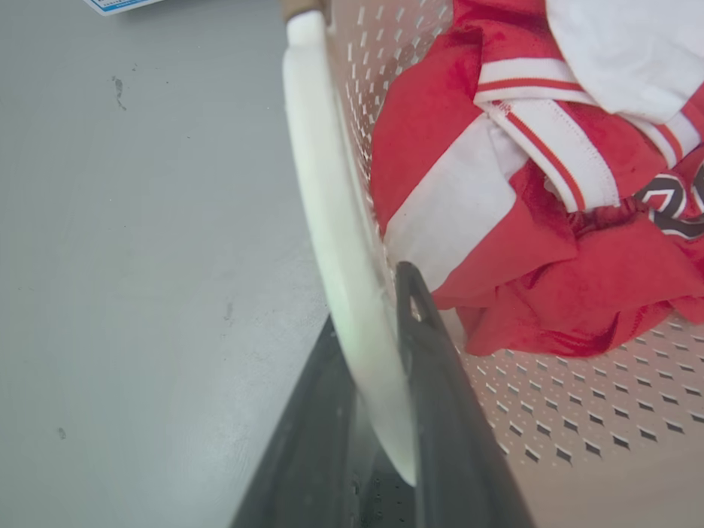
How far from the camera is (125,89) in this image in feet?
1.225

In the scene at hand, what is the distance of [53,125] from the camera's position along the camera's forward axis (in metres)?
0.388

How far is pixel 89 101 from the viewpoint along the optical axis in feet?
1.267

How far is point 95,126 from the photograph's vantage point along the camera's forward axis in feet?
1.257

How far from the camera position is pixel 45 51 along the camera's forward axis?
40.4 cm

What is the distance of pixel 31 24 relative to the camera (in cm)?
42.3
